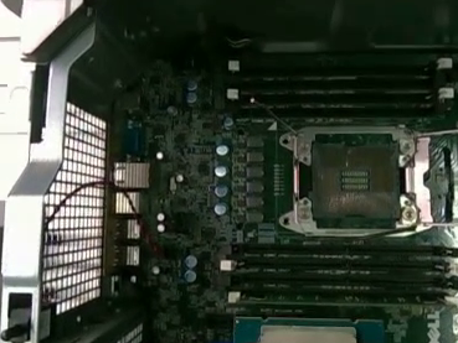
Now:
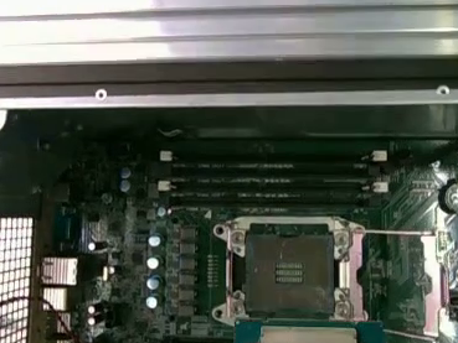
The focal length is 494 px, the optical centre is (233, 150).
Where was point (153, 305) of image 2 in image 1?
[221, 212]
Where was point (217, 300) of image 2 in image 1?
[284, 208]
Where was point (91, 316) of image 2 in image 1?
[160, 223]
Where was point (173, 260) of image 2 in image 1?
[239, 170]
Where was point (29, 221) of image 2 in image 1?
[103, 123]
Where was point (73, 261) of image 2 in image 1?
[145, 166]
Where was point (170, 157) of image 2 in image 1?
[238, 67]
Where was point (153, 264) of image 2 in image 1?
[221, 172]
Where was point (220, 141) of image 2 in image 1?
[286, 53]
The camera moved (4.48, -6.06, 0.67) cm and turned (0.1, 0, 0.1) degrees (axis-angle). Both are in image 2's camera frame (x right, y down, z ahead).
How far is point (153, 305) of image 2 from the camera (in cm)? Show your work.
Match in image 1: (221, 212)
Lens distortion: small
Without the rotation = (221, 212) rotated by (-0.1, 0, -0.1) degrees = (221, 213)
Shift in y = 213 - 305 = -92 px
Pixels from centre = 213 - 150 = 63 px
Depth = (focal length * move down - pixels from centre * move ahead) / shift = (494 * (-6.06) - 63 * 0.67) / (-92) = (-2993.64 - 42.21) / (-92) = -3035.85 / (-92) = 33.0 cm
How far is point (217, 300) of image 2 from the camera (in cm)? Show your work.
Match in image 1: (284, 208)
Lens distortion: small
Without the rotation = (284, 208) rotated by (-0.1, 0, -0.1) degrees = (284, 209)
Shift in y = 209 - 300 = -91 px
Pixels from centre = 209 - 150 = 59 px
Depth = (focal length * move down - pixels from centre * move ahead) / shift = (494 * (-6.06) - 59 * 0.67) / (-91) = (-2993.64 - 39.53) / (-91) = -3033.17 / (-91) = 33.3 cm
